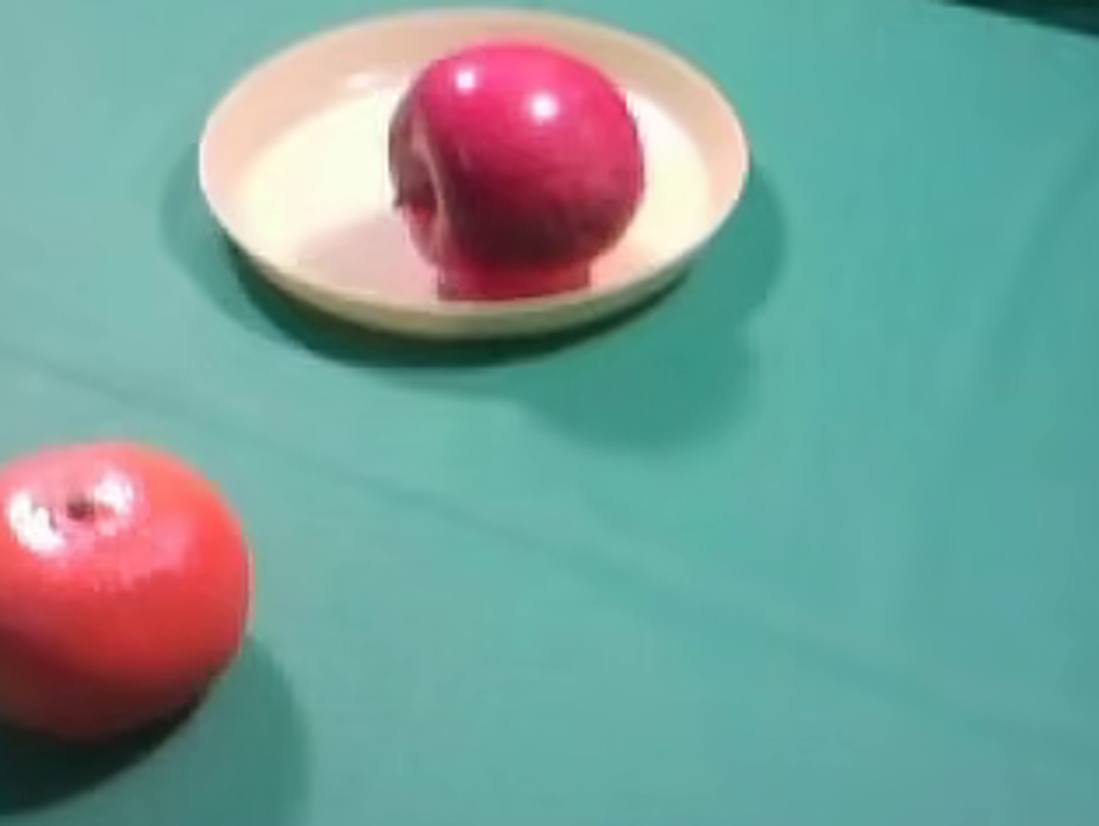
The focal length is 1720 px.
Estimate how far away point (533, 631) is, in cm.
42.1
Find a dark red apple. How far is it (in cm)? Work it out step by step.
Position in the image: (512, 159)
Endpoints: (518, 40), (518, 299)
Apparent size = 299 − 40 = 259 px
Actual size ≈ 7.0 cm
Depth = focal length × actual size / apparent size = 1720 × 7.0 / 259 = 46.5 cm
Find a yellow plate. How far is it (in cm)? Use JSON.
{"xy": [295, 190], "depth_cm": 52.8}
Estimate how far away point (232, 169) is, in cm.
52.8
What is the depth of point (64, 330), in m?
0.494
